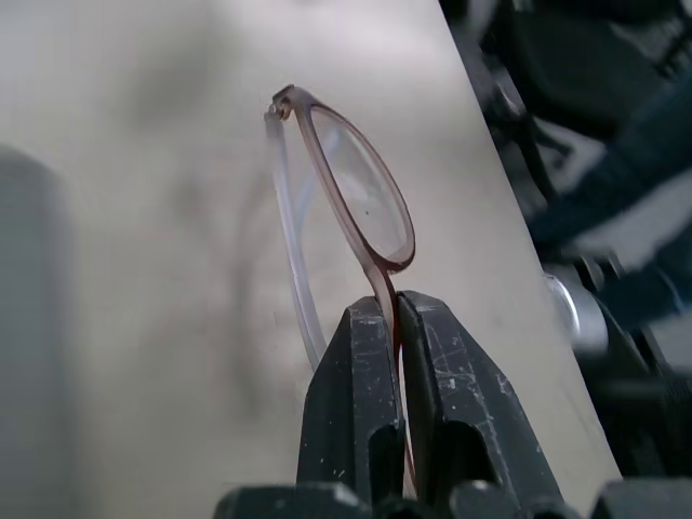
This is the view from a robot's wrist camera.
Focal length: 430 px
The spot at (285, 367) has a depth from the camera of 14.9 cm.
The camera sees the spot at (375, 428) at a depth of 6.0 cm.
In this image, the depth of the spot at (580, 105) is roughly 84.8 cm.
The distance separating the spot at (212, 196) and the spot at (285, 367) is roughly 7.2 cm.
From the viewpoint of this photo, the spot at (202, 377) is 13.8 cm away.
